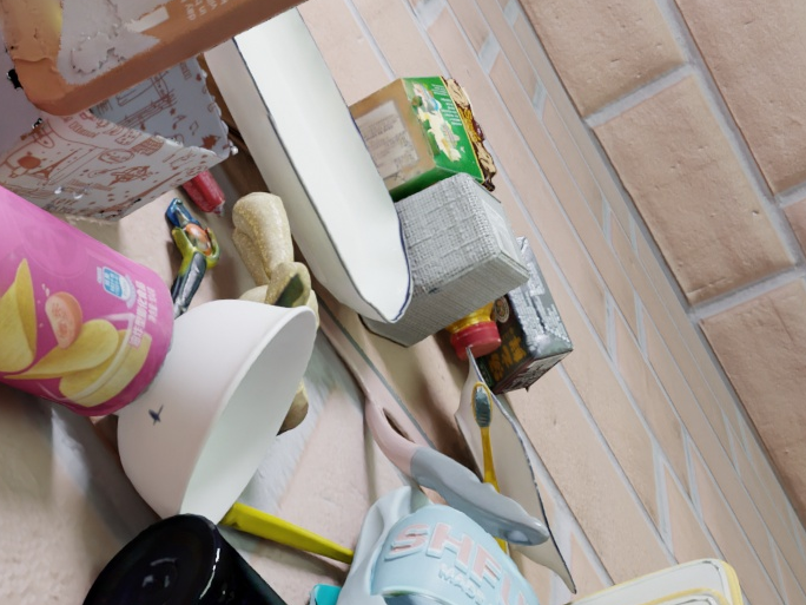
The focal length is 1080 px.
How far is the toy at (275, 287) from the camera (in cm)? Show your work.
Opposite edges: (258, 191), (298, 426)
Actual size: about 13.3 cm
Size in the image = sqrt((298 - 258)^2 + (426 - 191)^2) = 238 px
Depth = focal length * actual size / size in the image = 1080 * 13.3 / 238 = 60.4 cm
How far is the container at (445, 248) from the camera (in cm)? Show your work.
Opposite edges: (362, 321), (516, 237)
Actual size: about 13.5 cm
Size in the image = sqrt((516 - 362)^2 + (321 - 237)^2) = 175 px
Depth = focal length * actual size / size in the image = 1080 * 13.5 / 175 = 83.3 cm
